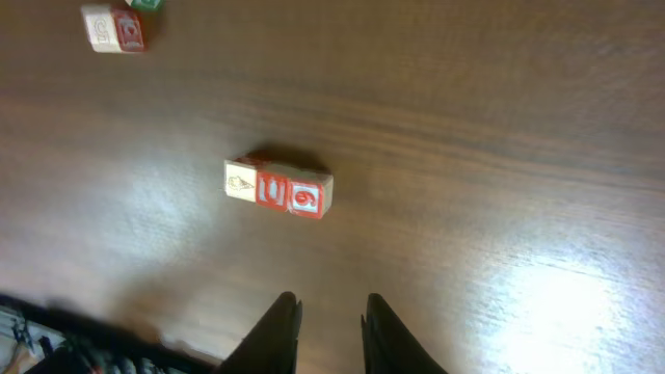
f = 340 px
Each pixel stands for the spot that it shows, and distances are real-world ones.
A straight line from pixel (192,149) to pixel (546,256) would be 332 millimetres long.
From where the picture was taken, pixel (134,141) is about 354 millimetres away.
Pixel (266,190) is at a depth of 288 millimetres.
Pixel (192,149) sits 336 millimetres from the camera.
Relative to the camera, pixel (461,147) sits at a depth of 264 millimetres.
